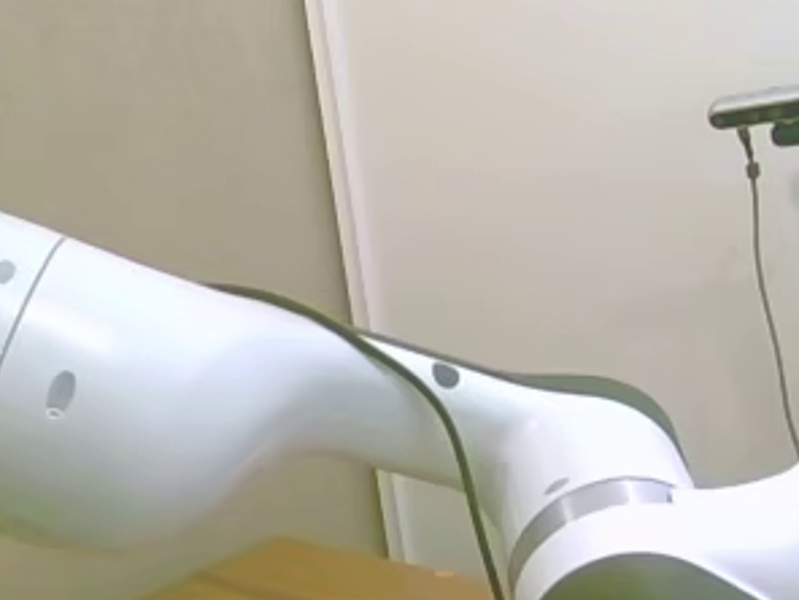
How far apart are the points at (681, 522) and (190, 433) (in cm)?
19.6
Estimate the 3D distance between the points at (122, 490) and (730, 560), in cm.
23.2
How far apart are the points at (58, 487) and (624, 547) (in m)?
0.210
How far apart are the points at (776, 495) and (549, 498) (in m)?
0.094
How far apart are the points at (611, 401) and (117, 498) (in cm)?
25.0
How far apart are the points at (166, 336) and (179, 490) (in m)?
0.053
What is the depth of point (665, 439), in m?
0.502
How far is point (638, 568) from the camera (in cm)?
40.4
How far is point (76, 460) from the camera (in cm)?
34.2
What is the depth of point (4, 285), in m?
0.340
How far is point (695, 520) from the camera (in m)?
0.424
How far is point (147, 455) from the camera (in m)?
0.349
